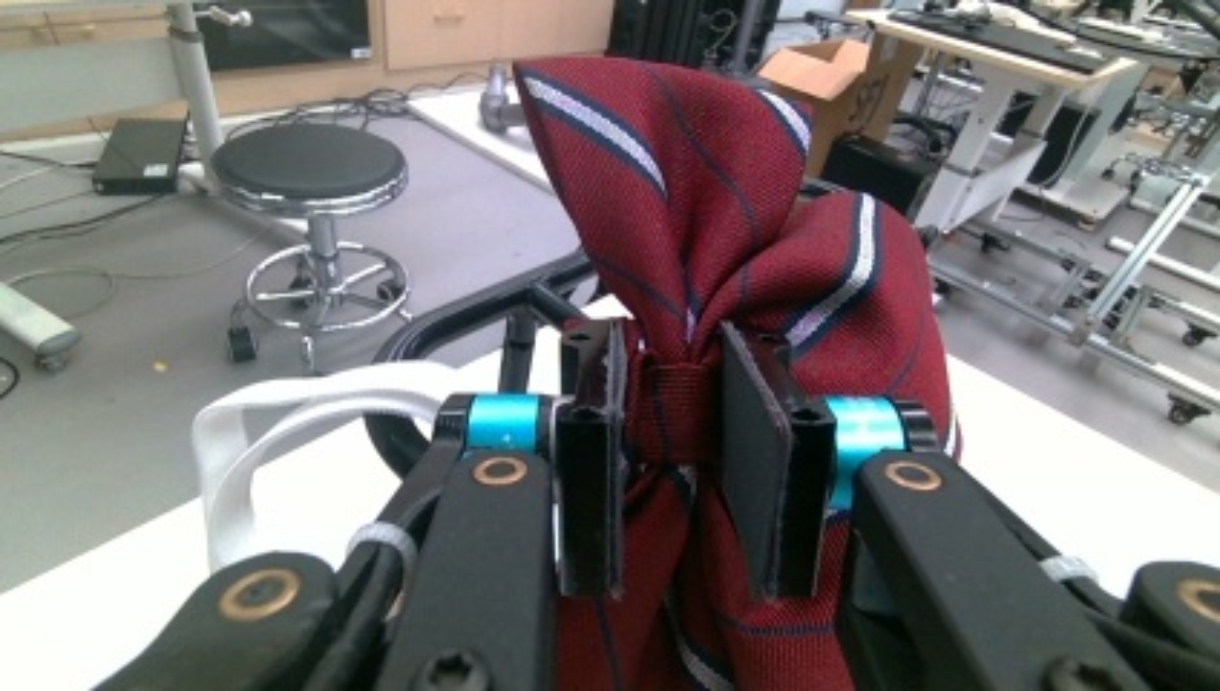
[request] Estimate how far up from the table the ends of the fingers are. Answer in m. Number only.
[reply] 0.203
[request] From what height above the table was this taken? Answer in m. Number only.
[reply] 0.270
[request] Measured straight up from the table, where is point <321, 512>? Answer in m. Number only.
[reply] 0.000
